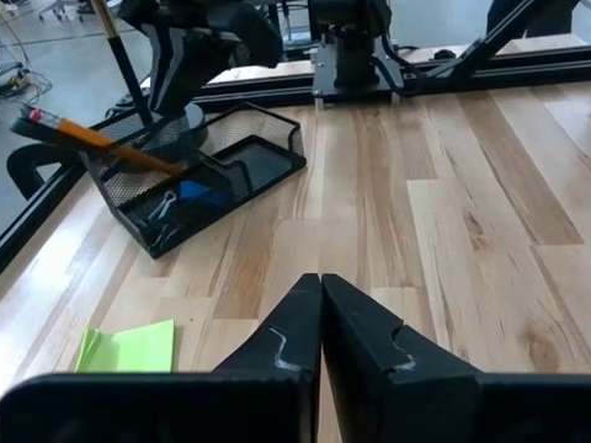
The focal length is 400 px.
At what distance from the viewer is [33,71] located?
12.460 ft

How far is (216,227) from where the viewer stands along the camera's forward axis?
411mm

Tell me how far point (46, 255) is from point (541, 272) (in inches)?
18.38

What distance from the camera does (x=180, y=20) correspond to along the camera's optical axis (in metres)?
0.34

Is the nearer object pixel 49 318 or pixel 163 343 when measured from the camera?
pixel 163 343

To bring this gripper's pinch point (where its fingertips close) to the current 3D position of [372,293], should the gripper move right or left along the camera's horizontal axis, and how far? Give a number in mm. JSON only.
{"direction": "right", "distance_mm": 53}

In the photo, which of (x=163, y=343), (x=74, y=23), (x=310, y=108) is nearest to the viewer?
(x=163, y=343)

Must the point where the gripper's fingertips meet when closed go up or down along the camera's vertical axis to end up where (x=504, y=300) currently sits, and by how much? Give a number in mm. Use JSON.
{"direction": "down", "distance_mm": 40}

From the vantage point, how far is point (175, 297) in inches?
13.62

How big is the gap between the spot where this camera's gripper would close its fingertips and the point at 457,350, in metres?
0.21

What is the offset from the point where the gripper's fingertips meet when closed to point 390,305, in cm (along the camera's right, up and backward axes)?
(6.5, -4.6, -20.1)

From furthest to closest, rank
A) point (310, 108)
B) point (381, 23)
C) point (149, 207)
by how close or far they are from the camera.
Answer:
point (310, 108), point (381, 23), point (149, 207)

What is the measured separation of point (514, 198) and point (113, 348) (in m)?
0.38

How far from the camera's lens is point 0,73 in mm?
3501

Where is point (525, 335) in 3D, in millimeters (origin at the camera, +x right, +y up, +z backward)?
(160, -79, -277)

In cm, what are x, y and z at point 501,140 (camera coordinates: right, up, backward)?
(23.7, 9.3, -46.0)

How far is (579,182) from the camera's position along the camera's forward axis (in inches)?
15.31

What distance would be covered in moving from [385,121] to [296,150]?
0.14 meters

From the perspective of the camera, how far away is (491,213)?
372mm

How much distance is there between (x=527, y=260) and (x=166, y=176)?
355 millimetres

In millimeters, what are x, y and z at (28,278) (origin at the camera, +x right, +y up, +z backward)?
(-264, -57, -387)

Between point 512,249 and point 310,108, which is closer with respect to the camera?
point 512,249

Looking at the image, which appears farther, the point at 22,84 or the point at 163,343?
the point at 22,84

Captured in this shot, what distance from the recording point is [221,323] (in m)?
0.32

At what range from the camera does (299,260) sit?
0.36m

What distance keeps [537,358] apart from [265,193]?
0.957 ft

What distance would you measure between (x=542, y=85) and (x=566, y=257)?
337 mm
